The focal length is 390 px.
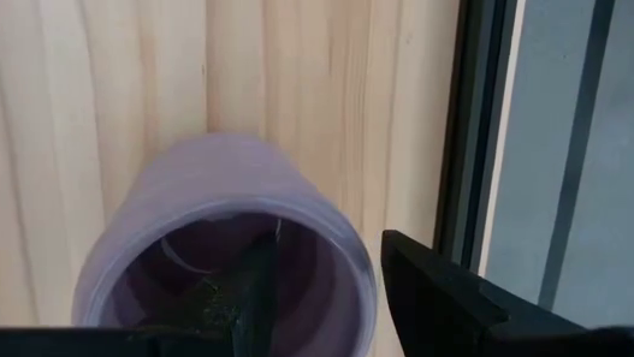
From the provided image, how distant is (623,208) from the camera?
1.46 meters

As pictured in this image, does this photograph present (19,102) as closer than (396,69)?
Yes

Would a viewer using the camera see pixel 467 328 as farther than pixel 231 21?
No

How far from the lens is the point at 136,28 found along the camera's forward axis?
17.4 cm

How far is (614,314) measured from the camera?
156.0 cm

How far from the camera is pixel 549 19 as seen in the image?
1176 mm

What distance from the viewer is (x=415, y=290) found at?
8.4 cm

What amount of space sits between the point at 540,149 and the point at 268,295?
140.5 cm

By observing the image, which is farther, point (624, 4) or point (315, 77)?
point (624, 4)

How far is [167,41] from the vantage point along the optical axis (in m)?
0.18

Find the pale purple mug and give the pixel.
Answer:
(230, 254)

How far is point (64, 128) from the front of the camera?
174 mm

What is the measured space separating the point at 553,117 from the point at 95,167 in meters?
1.40

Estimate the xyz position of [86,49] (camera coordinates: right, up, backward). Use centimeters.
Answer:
(-10.4, 5.8, -17.0)

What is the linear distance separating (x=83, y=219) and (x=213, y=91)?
0.09 m

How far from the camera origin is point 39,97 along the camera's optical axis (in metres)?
0.17

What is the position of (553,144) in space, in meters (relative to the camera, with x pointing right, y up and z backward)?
(0.764, 0.109, -1.297)

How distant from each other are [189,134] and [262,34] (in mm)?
61
